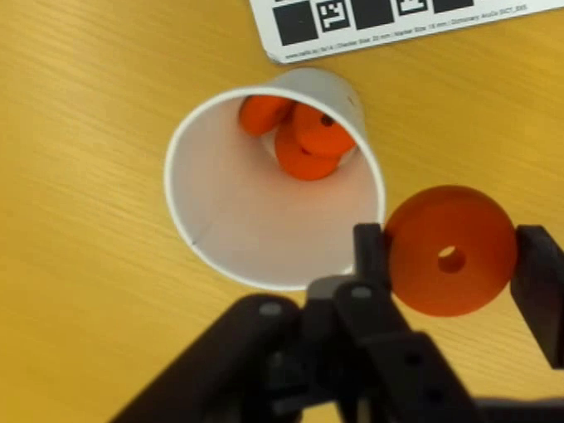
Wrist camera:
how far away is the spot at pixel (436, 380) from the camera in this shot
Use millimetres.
Roughly 92 millimetres
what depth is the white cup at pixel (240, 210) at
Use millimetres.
Roughly 300 millimetres
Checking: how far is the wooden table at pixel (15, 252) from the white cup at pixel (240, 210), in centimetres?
Roughly 19.8 centimetres
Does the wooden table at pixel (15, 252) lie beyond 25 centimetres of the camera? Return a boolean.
True
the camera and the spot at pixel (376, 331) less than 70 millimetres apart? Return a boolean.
False
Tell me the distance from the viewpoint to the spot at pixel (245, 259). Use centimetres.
Roughly 27.6 centimetres
